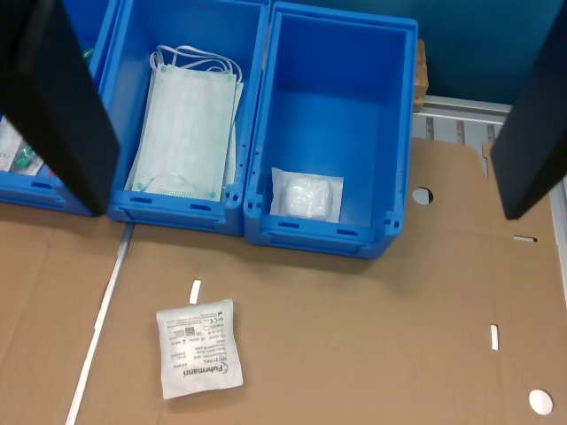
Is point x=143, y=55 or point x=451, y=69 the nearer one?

point x=143, y=55

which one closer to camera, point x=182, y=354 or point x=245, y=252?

point x=182, y=354

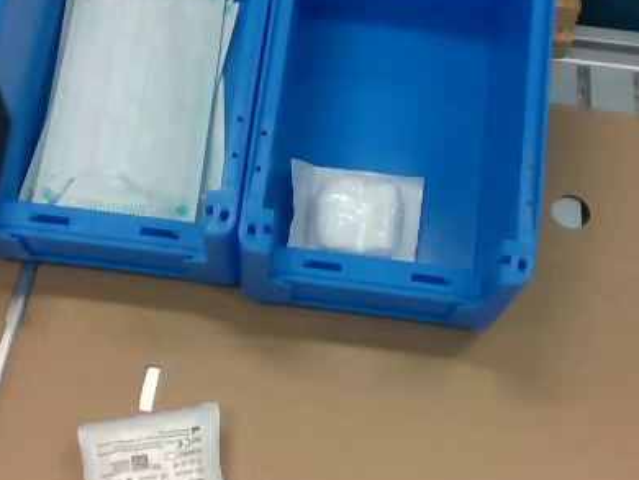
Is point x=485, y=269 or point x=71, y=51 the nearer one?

point x=485, y=269

